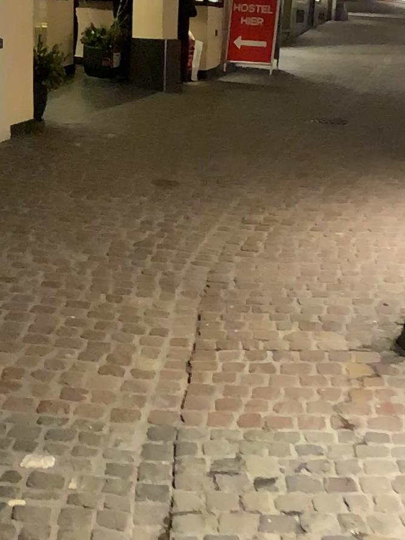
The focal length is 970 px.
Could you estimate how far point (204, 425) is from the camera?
10.00ft

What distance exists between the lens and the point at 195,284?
14.3ft

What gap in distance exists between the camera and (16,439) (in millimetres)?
2873

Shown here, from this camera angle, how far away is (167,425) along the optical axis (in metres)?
3.04

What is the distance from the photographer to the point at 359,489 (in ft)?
8.82

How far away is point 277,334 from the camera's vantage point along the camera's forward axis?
12.4 ft

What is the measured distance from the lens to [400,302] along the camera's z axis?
4209 mm
